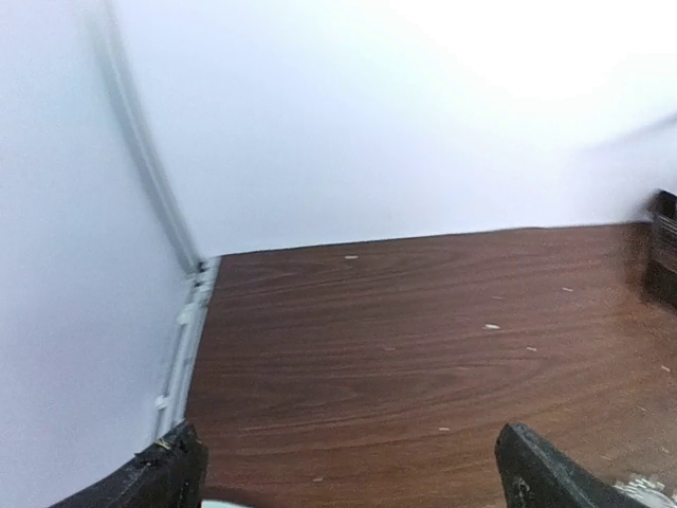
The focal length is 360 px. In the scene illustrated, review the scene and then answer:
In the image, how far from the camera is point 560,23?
317 millimetres

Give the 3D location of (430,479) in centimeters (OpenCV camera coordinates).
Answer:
(7.4, 19.6, 27.8)

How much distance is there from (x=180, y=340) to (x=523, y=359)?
0.43 meters

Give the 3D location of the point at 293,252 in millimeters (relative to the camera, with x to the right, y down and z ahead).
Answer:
(-81, -18, 517)

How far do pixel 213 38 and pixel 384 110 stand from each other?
0.22m

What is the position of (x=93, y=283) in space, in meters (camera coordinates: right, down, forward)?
(-0.269, 0.020, 0.309)

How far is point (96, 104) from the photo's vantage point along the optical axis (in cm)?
31.3

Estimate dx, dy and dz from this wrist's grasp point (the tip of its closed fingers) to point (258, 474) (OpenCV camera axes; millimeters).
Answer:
(-87, 147, 197)

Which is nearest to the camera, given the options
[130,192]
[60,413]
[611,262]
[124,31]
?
[60,413]

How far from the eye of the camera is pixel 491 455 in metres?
0.29

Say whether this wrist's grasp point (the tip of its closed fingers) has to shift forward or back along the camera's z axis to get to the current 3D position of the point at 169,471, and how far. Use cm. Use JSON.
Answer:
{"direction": "back", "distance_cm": 2.0}

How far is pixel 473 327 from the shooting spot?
1.305 feet

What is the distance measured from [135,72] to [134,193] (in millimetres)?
155

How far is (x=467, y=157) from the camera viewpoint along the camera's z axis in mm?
448

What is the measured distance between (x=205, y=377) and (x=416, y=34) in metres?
0.46

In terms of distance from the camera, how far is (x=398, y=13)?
0.32 metres

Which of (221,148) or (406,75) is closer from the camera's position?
(406,75)

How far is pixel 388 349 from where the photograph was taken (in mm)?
387

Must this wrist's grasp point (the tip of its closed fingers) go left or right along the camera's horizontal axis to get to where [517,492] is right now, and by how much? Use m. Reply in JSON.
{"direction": "right", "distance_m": 0.047}

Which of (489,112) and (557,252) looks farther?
(557,252)

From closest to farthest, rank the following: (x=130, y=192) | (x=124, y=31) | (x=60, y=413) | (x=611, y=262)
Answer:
(x=60, y=413)
(x=124, y=31)
(x=130, y=192)
(x=611, y=262)

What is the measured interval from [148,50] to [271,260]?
1.090 ft

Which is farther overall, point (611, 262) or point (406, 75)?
point (611, 262)

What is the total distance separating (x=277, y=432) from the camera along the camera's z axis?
0.32 m

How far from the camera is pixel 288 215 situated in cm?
49.8

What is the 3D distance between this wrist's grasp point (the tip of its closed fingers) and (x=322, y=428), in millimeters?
257

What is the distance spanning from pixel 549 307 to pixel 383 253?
0.24m
